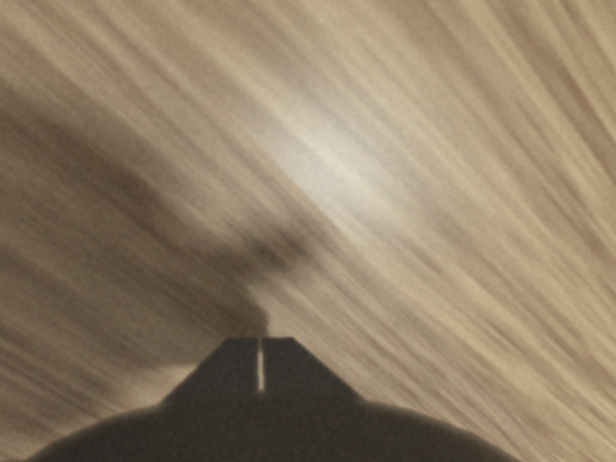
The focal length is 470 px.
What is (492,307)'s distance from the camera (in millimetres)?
134

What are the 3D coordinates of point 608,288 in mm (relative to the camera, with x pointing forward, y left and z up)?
(148, -86, -16)

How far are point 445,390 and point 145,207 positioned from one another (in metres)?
0.10

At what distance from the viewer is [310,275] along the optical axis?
10.8 cm

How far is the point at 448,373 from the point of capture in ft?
0.45

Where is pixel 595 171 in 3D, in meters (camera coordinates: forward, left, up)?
(0.128, -0.071, 0.015)

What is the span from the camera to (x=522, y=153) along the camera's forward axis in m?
0.12

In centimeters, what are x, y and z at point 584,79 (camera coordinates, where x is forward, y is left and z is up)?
(11.6, -6.2, 3.5)

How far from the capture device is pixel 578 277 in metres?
0.14

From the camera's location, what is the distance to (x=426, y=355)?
5.16 inches

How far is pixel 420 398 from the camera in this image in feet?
0.45

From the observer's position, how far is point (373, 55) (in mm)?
95

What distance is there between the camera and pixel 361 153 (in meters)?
0.10

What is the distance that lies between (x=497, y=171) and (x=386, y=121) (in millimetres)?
33
